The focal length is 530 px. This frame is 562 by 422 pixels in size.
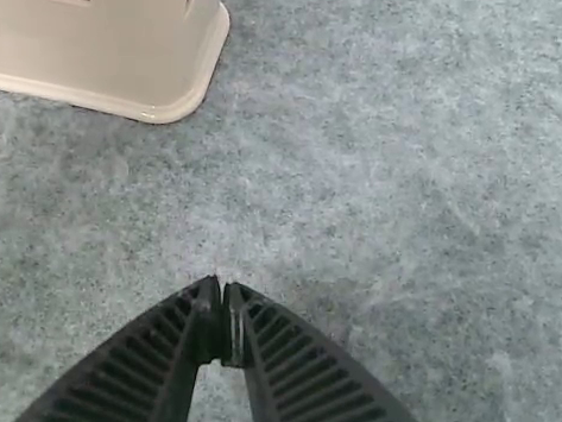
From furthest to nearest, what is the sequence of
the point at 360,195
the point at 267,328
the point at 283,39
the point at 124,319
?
the point at 283,39
the point at 360,195
the point at 124,319
the point at 267,328

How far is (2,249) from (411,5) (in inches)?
7.63

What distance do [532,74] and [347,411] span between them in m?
0.188

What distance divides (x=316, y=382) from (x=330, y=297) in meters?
0.086

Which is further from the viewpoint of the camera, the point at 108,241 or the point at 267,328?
the point at 108,241

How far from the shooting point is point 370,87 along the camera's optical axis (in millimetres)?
217

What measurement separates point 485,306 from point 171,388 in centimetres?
12.2

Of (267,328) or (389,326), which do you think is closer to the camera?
(267,328)

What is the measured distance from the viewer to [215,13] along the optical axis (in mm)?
215

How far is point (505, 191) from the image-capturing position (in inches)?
7.79

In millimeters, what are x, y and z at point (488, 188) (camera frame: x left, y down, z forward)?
(-76, -8, 198)

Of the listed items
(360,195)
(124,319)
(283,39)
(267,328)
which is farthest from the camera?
(283,39)

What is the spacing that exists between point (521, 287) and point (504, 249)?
1.4cm

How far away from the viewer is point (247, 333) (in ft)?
0.358

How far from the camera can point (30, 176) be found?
0.629 feet

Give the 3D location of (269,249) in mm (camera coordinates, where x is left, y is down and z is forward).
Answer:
(4, 13, 185)

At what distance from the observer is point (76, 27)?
0.170 metres

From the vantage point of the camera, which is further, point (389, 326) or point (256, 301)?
point (389, 326)

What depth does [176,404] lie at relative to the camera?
0.094 m

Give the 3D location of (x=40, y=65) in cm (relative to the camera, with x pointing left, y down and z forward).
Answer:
(8.8, -5.3, 19.3)

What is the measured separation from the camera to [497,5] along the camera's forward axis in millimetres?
240

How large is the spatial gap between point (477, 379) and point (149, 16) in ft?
0.496

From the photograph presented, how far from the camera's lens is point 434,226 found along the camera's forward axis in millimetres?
191
